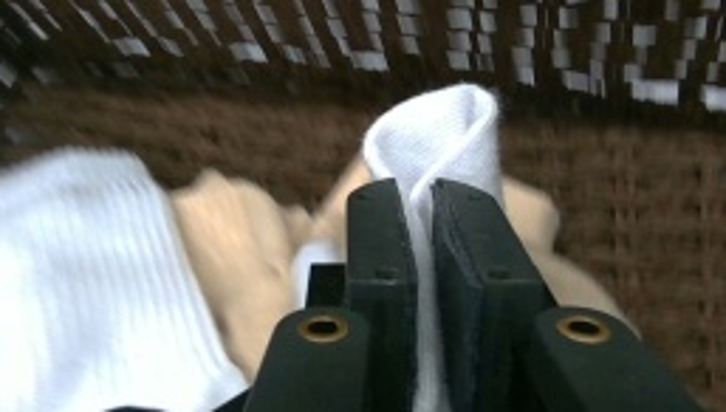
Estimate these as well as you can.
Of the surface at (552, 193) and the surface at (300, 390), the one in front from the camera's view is the surface at (300, 390).
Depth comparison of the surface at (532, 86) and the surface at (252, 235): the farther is the surface at (532, 86).
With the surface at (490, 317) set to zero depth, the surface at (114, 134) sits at 6.4 inches.
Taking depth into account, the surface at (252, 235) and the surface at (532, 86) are 4.7 inches apart.
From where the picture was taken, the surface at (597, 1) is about 7.2 inches away.
